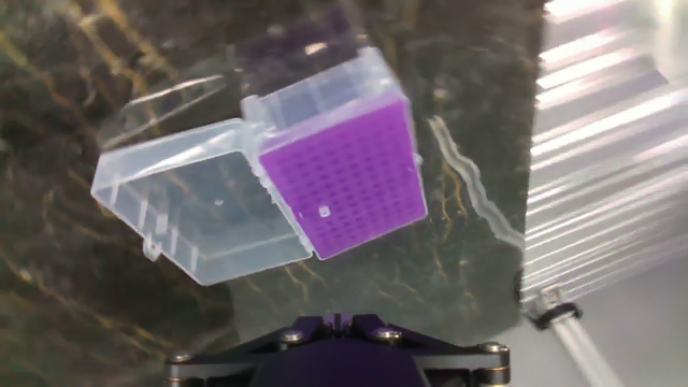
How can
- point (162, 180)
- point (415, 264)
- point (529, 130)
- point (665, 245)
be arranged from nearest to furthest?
point (162, 180)
point (529, 130)
point (415, 264)
point (665, 245)

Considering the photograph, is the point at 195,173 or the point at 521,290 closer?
the point at 195,173

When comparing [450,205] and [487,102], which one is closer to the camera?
[487,102]

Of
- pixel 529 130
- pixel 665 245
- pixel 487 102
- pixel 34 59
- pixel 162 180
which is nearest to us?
pixel 34 59

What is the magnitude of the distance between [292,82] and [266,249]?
13.6 centimetres

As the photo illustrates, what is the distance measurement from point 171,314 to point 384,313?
0.775ft

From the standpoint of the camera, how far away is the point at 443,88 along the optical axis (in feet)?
1.08

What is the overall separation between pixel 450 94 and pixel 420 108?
23 mm

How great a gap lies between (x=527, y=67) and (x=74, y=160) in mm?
296

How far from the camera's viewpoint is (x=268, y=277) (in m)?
0.42

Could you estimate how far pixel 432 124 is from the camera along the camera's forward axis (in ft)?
1.15

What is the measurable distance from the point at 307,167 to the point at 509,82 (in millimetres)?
169

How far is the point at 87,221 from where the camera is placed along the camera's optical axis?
304 millimetres

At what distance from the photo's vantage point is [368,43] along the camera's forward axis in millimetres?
282

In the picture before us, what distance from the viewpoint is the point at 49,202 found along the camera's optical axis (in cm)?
28.5

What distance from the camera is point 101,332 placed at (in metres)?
0.39

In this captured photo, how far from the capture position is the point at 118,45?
0.23 m

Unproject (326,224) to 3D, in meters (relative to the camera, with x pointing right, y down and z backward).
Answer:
(-0.014, 0.023, -0.317)

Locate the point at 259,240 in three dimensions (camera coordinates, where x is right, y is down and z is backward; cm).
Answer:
(-6.6, 3.8, -36.4)

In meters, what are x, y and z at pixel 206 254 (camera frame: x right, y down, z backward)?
(-0.104, 0.048, -0.360)

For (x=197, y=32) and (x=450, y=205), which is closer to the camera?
(x=197, y=32)

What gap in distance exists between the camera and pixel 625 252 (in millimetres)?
673

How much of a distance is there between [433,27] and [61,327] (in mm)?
341
